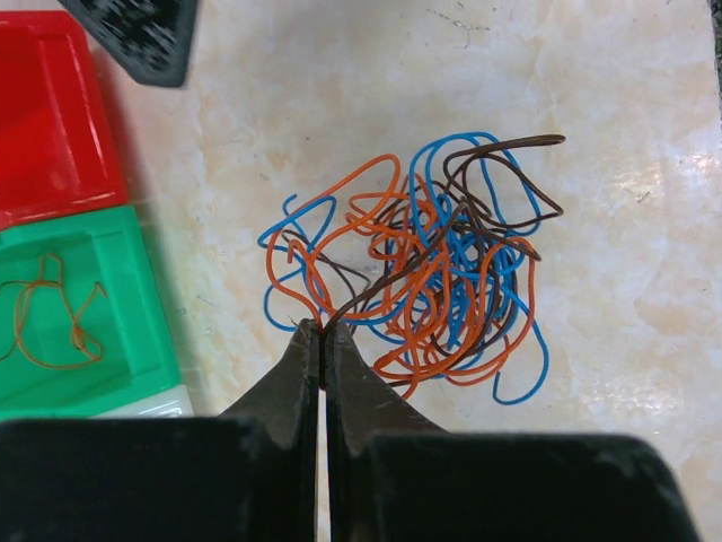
[INFO] depth to pixel 610,351 (inches): 9.6
[INFO] farther one between pixel 53,255 and the green bin seen at 142,294: pixel 53,255
[INFO] the green bin seen at 142,294 to pixel 216,394 dist (inches): 3.6
[INFO] pixel 540,107 distance to camera (inches): 9.1
[INFO] pixel 182,223 depth estimate (inches): 12.5
[INFO] pixel 216,394 vs pixel 89,57 nearer: pixel 89,57
